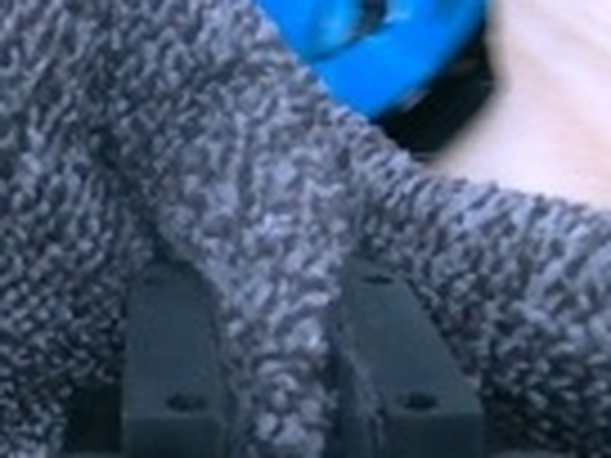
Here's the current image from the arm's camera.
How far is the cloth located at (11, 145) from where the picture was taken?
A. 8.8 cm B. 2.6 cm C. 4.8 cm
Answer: A. 8.8 cm
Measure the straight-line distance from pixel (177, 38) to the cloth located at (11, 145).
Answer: 1.9 cm.
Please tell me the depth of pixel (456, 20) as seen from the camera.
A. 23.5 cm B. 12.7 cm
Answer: B. 12.7 cm
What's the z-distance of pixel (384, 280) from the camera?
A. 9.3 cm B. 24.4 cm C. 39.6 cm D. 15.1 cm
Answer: A. 9.3 cm
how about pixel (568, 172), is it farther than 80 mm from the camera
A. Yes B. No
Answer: A. Yes
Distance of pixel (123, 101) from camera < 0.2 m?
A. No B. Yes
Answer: B. Yes
